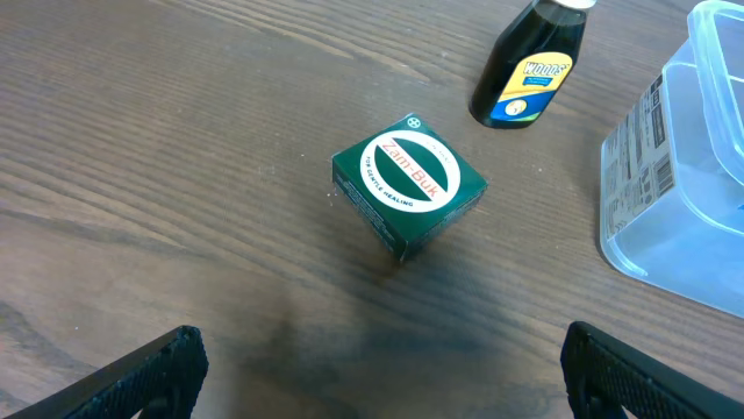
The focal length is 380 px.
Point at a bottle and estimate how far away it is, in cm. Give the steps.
Position in the image: (533, 57)
Endpoints: (495, 43), (568, 75)
Size in the image = √((568 − 495)² + (75 − 43)²) = 80 px
Actual size ≈ 5.0 cm
Distance = focal length × actual size / size in the image = 380 × 5.0 / 80 = 23.8 cm
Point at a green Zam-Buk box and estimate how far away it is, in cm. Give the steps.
Position in the image: (412, 186)
Endpoints: (372, 136), (446, 226)
Size in the image = √((446 − 372)² + (226 − 136)²) = 117 px
Actual size ≈ 6.6 cm
Distance = focal length × actual size / size in the image = 380 × 6.6 / 117 = 21.4 cm
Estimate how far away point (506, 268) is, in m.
0.215
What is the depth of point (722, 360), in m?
0.202
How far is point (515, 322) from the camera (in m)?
0.199
